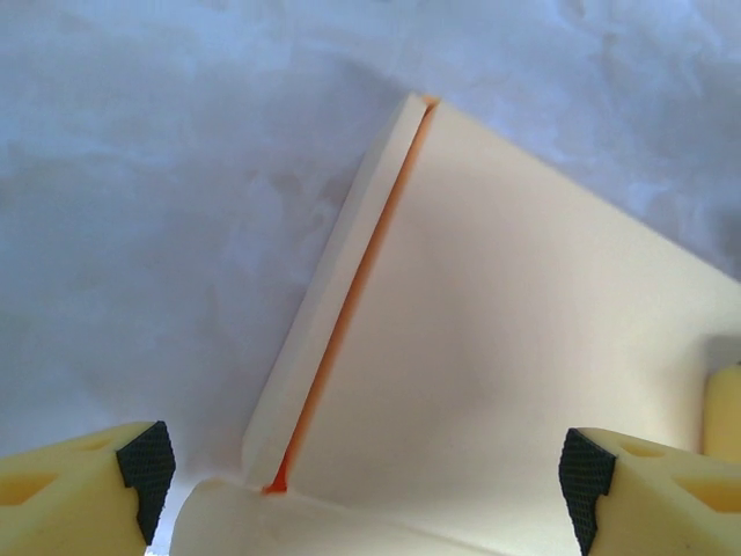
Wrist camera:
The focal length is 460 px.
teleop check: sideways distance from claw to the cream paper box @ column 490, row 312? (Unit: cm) 3.3 cm right
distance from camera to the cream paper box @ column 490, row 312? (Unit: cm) 12.3 cm
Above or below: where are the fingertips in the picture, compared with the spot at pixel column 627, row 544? above
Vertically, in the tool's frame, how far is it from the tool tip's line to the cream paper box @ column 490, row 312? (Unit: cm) 1.1 cm up
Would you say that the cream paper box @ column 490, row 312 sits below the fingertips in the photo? no
